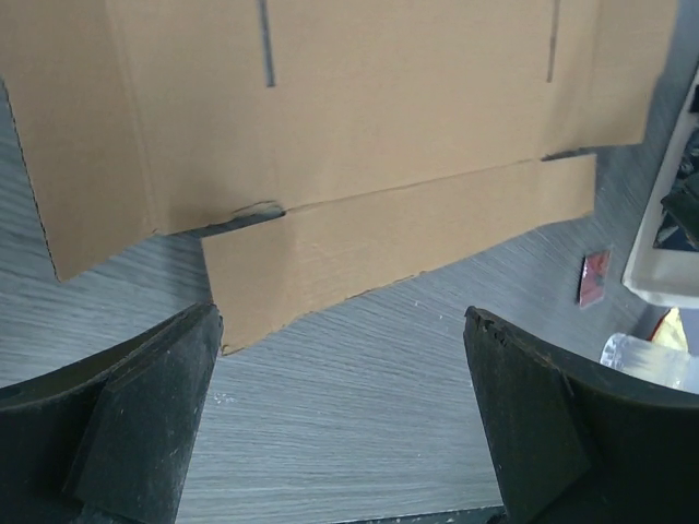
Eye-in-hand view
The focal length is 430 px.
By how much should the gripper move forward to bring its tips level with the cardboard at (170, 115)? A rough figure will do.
Approximately 0.08 metres
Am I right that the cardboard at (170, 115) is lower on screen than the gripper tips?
No
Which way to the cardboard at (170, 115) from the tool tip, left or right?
Left
